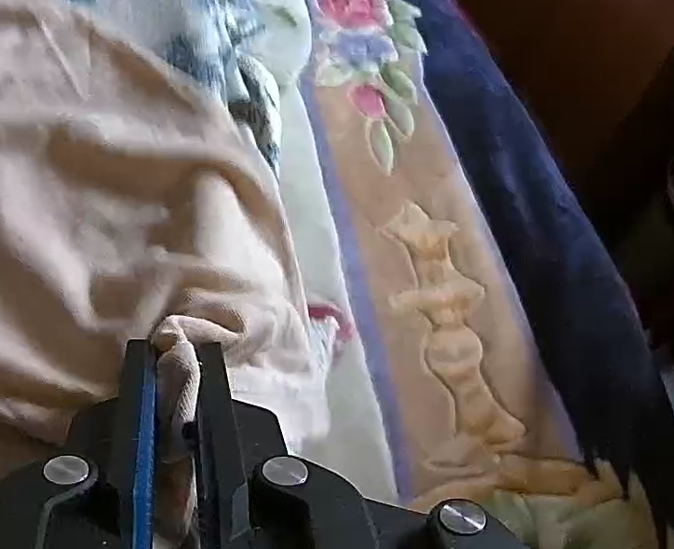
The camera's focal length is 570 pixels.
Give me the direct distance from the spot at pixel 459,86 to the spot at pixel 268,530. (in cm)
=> approx 67.5 cm
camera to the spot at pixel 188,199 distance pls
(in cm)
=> 16.8 cm or so.
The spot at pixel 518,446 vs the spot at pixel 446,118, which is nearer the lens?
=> Should be the spot at pixel 518,446.
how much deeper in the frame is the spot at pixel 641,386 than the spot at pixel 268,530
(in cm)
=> By about 44.7 cm.
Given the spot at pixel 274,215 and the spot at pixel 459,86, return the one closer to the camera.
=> The spot at pixel 274,215 is in front.
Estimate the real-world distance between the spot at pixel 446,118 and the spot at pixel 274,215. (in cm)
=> Roughly 51.9 cm.
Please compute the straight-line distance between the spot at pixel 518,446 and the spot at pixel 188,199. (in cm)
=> Just about 41.6 cm.
